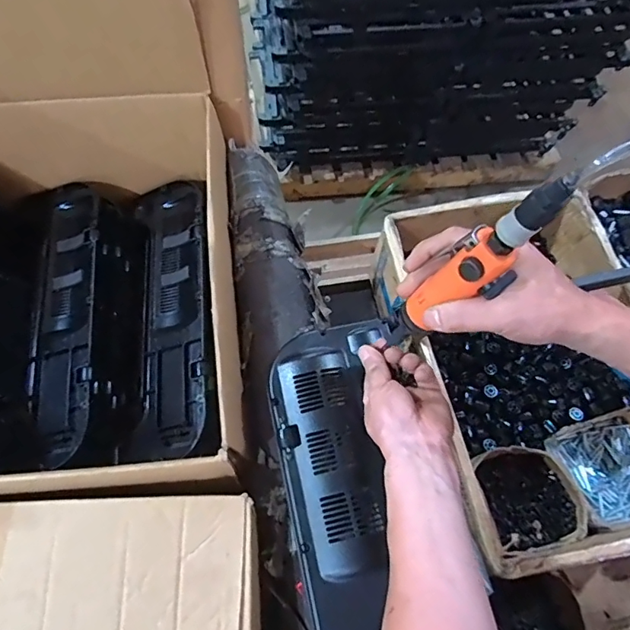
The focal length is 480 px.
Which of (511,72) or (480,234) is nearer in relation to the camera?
(480,234)

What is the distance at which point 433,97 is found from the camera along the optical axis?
1.53m

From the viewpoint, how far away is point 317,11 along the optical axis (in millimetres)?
1182

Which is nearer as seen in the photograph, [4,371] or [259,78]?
[4,371]

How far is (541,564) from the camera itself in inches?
21.97

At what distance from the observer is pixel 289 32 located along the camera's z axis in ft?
4.07

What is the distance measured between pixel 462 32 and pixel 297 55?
0.46 meters

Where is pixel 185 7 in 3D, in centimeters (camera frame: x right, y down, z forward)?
(-16.1, -38.0, 59.1)

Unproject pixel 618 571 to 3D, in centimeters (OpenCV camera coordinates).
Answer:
(47.4, 40.2, 74.7)

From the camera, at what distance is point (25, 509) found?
20.01 inches

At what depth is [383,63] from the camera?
150.0 centimetres

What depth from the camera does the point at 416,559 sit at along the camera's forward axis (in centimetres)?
39.9

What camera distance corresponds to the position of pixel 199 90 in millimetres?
709

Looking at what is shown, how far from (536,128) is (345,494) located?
5.480 ft

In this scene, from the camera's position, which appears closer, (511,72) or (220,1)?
(220,1)

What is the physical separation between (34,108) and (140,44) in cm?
20.2

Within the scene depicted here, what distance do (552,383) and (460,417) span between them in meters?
0.16

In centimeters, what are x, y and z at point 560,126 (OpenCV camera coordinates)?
(84.7, -65.0, 164.8)

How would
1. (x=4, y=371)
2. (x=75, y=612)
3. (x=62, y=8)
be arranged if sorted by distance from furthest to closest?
(x=4, y=371) > (x=62, y=8) > (x=75, y=612)

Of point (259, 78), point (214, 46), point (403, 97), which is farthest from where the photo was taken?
point (259, 78)

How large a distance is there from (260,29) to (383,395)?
1.72 m

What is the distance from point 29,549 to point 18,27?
0.62 meters

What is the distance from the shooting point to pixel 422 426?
470 millimetres
